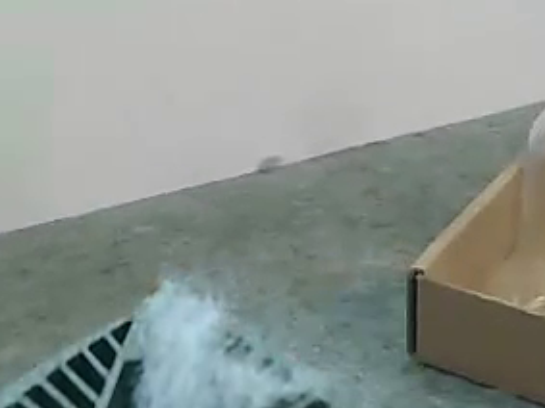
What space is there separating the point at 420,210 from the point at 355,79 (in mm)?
101

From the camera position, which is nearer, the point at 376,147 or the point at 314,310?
the point at 314,310

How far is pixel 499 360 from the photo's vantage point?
12.70 inches

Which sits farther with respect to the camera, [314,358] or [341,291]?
[341,291]

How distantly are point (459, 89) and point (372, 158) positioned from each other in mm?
80

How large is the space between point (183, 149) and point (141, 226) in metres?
0.055

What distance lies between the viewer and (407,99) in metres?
0.536

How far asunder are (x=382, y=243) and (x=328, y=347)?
86mm

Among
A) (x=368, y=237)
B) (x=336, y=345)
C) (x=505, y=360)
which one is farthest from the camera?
(x=368, y=237)

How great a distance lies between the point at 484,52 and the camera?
0.546 metres

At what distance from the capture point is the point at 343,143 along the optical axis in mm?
530

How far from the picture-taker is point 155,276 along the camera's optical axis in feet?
1.361

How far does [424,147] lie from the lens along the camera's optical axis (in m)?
0.524

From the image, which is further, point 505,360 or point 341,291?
point 341,291

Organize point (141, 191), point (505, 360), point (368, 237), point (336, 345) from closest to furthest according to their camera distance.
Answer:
point (505, 360)
point (336, 345)
point (368, 237)
point (141, 191)

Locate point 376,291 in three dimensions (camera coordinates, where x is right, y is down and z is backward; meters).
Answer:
(0.046, 0.039, -0.393)

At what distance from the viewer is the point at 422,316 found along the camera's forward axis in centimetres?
33.4

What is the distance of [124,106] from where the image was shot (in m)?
0.464

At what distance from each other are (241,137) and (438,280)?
203 millimetres

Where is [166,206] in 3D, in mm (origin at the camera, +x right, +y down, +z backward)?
(-58, 2, -476)

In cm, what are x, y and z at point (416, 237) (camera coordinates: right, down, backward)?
(6.9, 1.6, -43.2)

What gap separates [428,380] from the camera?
338 mm

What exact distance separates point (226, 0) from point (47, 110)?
4.42 inches
